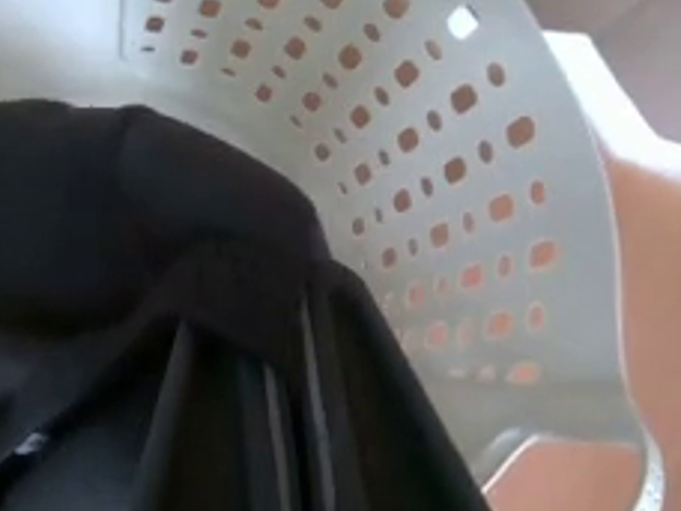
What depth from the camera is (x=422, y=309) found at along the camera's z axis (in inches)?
25.23

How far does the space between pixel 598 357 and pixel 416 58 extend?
215 millimetres

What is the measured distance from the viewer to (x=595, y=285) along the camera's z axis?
506 mm

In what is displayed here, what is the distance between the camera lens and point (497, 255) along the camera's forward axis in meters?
0.578

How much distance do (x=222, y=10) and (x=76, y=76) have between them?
0.428ft

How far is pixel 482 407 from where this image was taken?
53.2cm

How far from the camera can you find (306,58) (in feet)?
2.187

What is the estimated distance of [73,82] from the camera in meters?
0.704

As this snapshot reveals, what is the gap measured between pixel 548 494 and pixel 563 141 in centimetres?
39.3

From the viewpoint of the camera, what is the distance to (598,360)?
1.587ft

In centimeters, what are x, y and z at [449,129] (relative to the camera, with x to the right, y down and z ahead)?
(6.3, -7.4, 60.4)

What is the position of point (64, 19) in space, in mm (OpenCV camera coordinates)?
(-180, -154, 625)

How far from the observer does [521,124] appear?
0.553 metres

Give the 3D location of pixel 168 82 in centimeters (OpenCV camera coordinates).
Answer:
(-13.0, -12.9, 72.8)

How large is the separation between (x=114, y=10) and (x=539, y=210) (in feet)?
1.001

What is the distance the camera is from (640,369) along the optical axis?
0.881m
